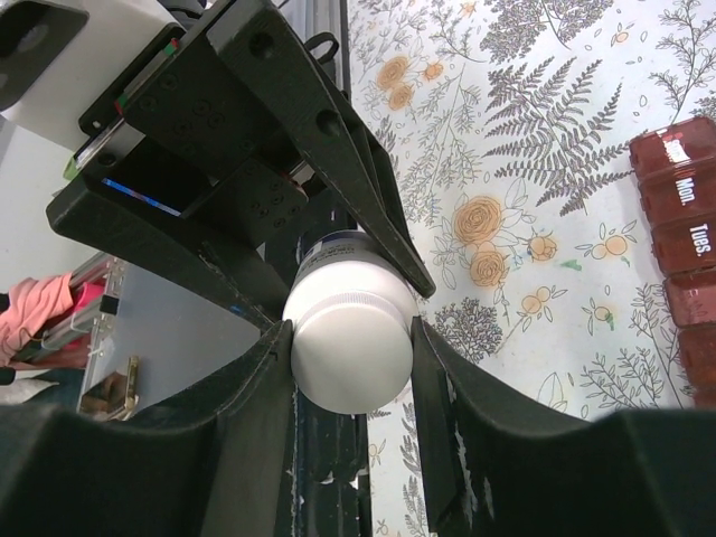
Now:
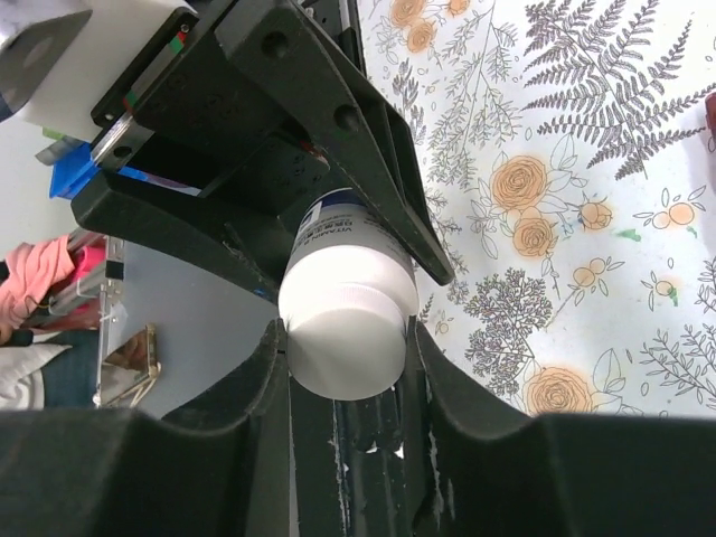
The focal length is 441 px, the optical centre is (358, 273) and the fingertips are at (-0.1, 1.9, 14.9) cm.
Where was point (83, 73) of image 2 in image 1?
[75, 76]
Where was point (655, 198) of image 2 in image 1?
[593, 232]
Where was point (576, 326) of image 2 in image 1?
[523, 351]
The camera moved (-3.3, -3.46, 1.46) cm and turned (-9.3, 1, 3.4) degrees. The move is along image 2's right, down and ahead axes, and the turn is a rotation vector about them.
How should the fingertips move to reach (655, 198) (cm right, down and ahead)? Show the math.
Same point in image 1: (593, 232)
Lens distortion: small
With the camera's turn undone = (593, 232) rotated by (9.3, -1, -3.4) degrees = (585, 145)
Shift in x = 585 - 655 = -70 px
Pixels from centre = 585 - 358 = 227 px
Depth = (focal length * move right - pixels from centre * move ahead) / shift = (441 * (-3.3) - 227 * 1.46) / (-70) = (-1455.3 - 331.42) / (-70) = -1786.72 / (-70) = 25.5 cm
Right of the camera: about 17.4 cm
Down from the camera: about -4.4 cm
From the fingertips = (right, down, depth) - fingertips = (17.4, -4.4, 25.5) - (-0.1, 1.9, 14.9) = (17.5, -6.3, 10.6) cm
Is that point where the fingertips would close? no
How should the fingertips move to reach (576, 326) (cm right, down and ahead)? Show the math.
Same point in image 1: (523, 351)
Lens distortion: small
With the camera's turn undone = (523, 351) rotated by (9.3, -1, -3.4) degrees = (514, 269)
Shift in x = 514 - 576 = -62 px
Pixels from centre = 514 - 358 = 156 px
Depth = (focal length * move right - pixels from centre * move ahead) / shift = (441 * (-3.3) - 156 * 1.46) / (-62) = (-1455.3 - 227.76) / (-62) = -1683.06 / (-62) = 27.1 cm
Right of the camera = (x - centre x) * depth / focal length = (576 - 358) * 27.1 / 441 = 13.4 cm
Down from the camera = (y - centre y) * depth / focal length = (326 - 273) * 27.1 / 441 = 3.3 cm
From the fingertips = (right, down, depth) - fingertips = (13.4, 3.3, 27.1) - (-0.1, 1.9, 14.9) = (13.5, 1.4, 12.2) cm
Is that point where the fingertips would close? no
